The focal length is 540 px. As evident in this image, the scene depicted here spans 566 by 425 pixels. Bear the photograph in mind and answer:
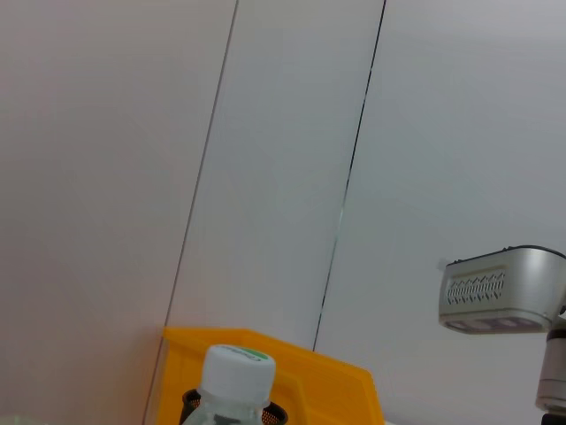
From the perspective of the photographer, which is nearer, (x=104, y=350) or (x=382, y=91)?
(x=104, y=350)

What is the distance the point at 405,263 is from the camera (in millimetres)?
909

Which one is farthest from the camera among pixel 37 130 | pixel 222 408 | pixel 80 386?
pixel 80 386

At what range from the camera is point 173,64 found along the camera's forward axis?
55.5 centimetres

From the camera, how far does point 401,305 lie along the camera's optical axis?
0.90 m

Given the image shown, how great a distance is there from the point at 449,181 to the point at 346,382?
1.477 ft

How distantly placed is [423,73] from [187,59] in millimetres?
519

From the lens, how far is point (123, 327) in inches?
21.63

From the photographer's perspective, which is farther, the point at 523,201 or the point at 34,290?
the point at 523,201

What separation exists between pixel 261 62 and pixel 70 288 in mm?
370

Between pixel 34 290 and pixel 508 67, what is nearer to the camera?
pixel 34 290

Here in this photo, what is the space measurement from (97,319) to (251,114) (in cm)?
31.7

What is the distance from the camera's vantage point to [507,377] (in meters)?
0.81

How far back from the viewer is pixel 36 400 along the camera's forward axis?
18.57 inches

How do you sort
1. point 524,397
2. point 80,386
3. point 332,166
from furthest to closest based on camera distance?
point 332,166 → point 524,397 → point 80,386

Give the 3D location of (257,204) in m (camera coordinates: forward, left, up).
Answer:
(0.734, 0.026, 0.013)

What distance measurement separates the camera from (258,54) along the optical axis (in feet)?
2.24

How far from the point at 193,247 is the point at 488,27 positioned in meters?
0.64

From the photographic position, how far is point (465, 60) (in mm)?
915

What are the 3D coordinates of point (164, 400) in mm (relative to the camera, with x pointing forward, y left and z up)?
(558, 115, -191)

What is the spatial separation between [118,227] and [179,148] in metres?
0.11

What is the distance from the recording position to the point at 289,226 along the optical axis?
81.9 centimetres

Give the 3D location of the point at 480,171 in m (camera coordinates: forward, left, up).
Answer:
(0.878, -0.329, 0.070)
